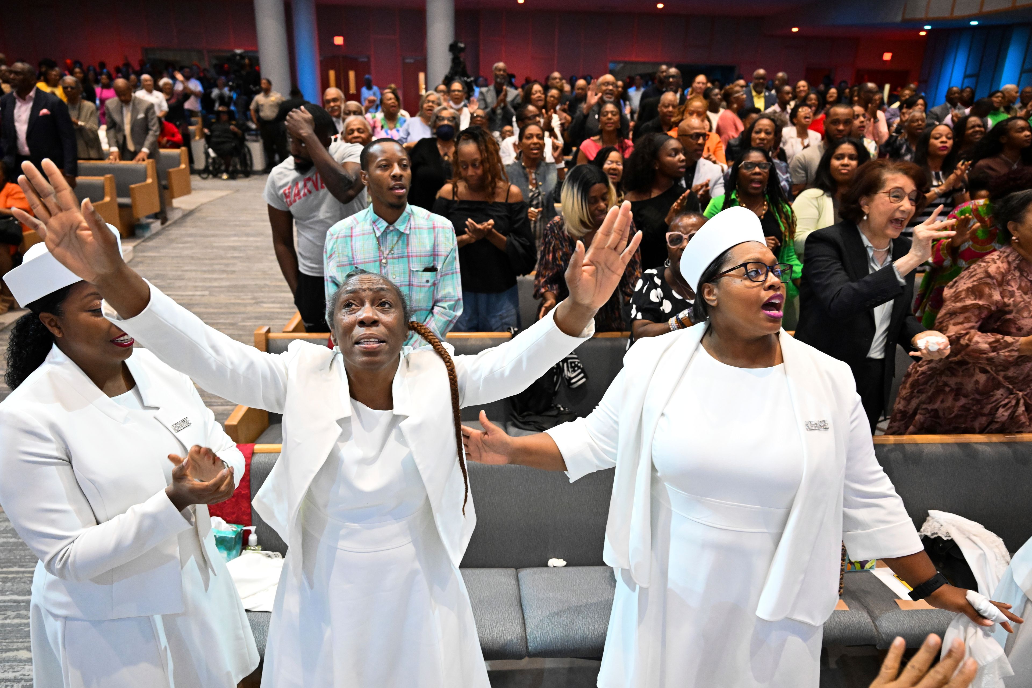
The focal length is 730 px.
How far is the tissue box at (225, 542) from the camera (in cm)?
276.0
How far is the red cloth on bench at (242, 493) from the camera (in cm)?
285.2
